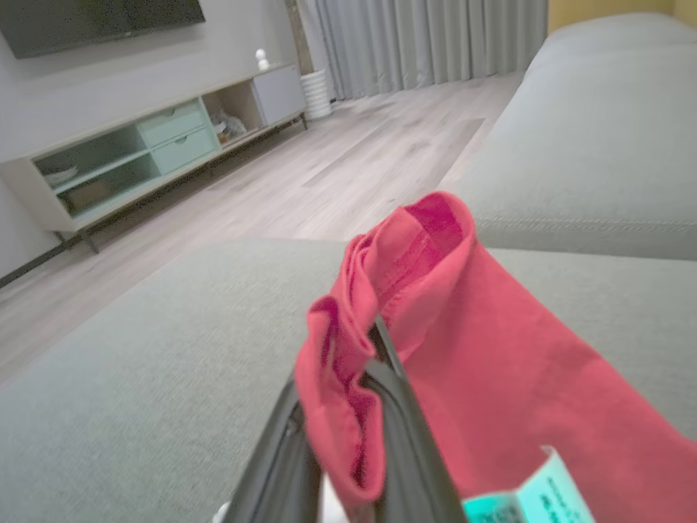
Checking: how far is the surface at (475, 24) from my camera right now, in metres?
Answer: The distance between the lens and the surface at (475, 24) is 3.04 metres.
So how far away from us is the surface at (603, 221) in this picture, in metres?
Answer: Along the camera's viewing axis, the surface at (603, 221) is 0.42 metres out.
Can you tell if the surface at (210, 335) is closer to the camera than the surface at (319, 272)? (Y/N)
Answer: Y
Camera distance of the surface at (185, 91), in metres?
Answer: The distance from the camera to the surface at (185, 91) is 2.41 metres.
